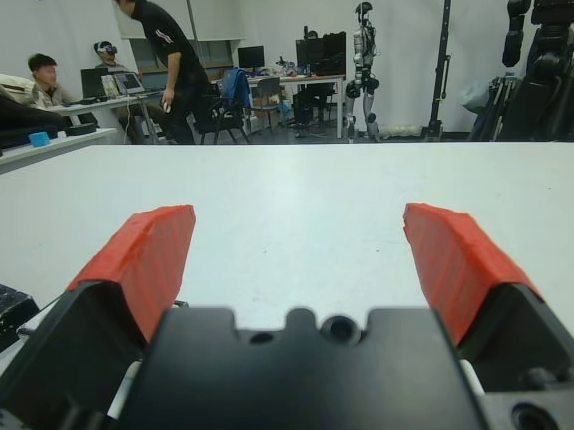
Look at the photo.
- proximity winner point (307, 55) vs point (321, 255): point (321, 255)
- farther object (point (526, 300) | point (562, 240)): point (562, 240)
- lens-to-point (196, 7) distance: 380.5 cm
- real distance point (307, 55) to point (321, 255): 330.5 cm
- point (111, 219) depth: 41.8 cm
- estimated depth of point (216, 275): 27.0 cm
- Distance (point (216, 275), point (111, 219)): 23.6 cm
